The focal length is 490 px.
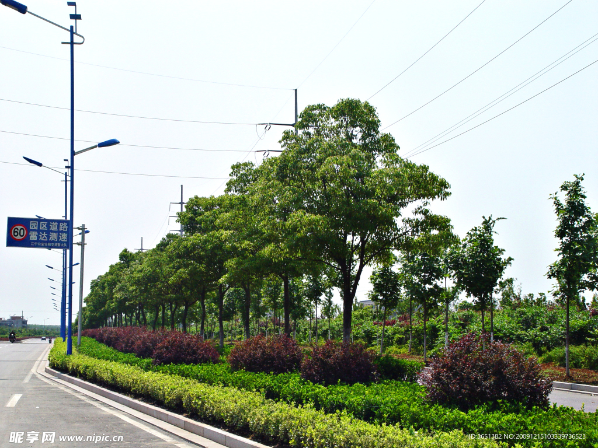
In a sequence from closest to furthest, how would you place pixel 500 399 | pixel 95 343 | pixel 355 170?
1. pixel 500 399
2. pixel 355 170
3. pixel 95 343

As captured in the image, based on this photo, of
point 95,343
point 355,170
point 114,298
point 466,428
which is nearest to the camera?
point 466,428

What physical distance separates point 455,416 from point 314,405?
103 inches

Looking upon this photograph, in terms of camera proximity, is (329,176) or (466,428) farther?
(329,176)

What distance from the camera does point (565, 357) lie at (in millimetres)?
17375

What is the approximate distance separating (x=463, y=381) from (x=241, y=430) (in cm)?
365

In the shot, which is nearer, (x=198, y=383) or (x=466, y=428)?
(x=466, y=428)

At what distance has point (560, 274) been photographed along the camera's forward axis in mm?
16562

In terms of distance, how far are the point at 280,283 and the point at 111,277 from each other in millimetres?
27449

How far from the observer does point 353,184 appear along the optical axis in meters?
12.3

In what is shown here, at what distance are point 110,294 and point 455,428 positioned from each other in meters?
50.9

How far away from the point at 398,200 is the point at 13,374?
17455 millimetres

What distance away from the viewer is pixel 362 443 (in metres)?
5.77

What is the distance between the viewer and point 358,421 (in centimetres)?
648

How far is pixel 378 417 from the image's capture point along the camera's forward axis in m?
7.00

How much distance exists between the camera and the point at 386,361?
38.6 ft

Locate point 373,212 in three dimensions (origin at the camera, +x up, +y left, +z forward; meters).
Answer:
(0.28, -1.81, 11.92)

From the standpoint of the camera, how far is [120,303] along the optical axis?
157 ft

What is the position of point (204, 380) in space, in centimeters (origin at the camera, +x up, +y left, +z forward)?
(-352, 214, 1107)

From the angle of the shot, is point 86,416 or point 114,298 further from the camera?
point 114,298

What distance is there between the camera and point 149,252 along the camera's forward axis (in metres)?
38.3

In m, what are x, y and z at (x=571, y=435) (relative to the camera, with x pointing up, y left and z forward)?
(-2.24, -2.88, 5.18)

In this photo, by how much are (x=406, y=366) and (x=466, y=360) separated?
3.84m
